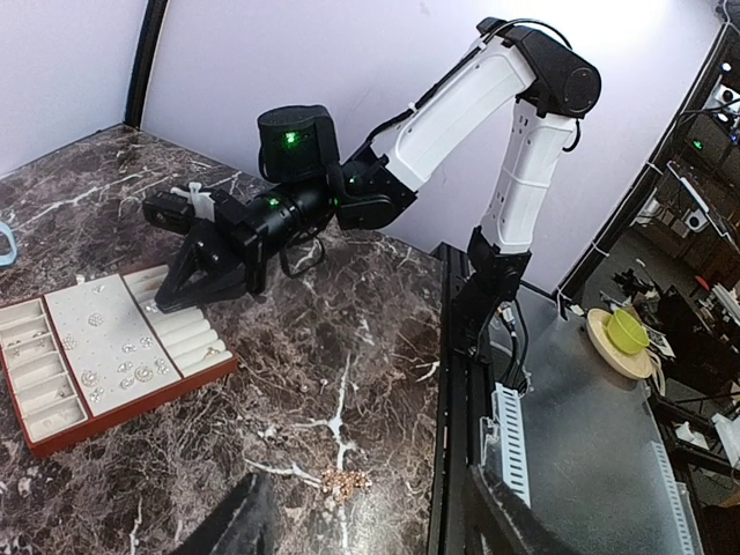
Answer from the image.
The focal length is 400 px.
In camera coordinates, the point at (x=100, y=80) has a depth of 58cm.
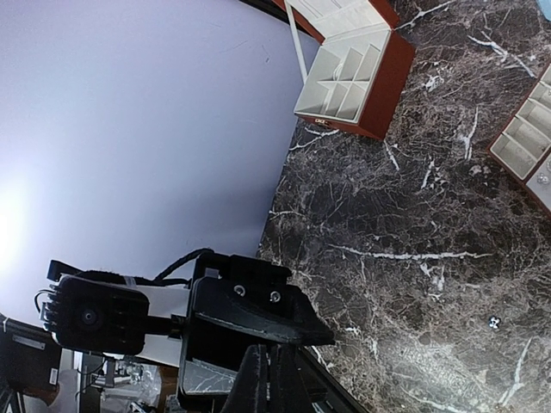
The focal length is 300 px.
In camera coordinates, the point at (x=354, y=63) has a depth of 52cm.
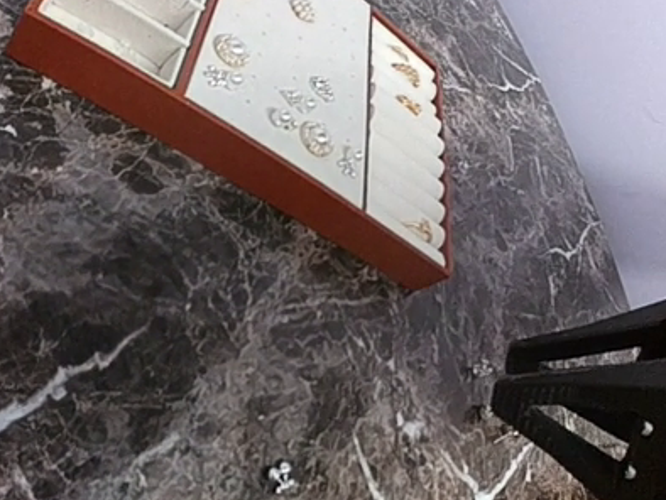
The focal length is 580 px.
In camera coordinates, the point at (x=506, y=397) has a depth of 21cm.
